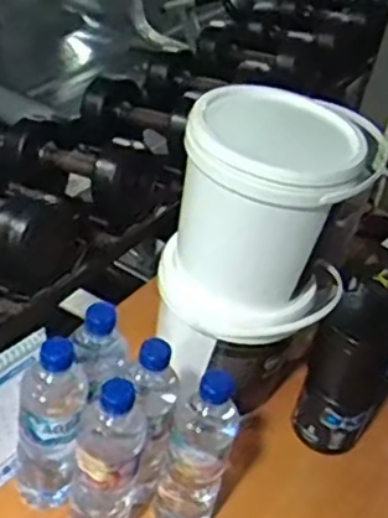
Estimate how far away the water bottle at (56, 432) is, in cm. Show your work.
Edge pixels: (65, 337), (32, 506)
Real size: about 17.9 cm
Apparent size = sqrt((65 - 32)^2 + (506 - 337)^2) = 172 px
Focal length: about 730 px
Depth = focal length * real size / apparent size = 730 * 17.9 / 172 = 76.0 cm
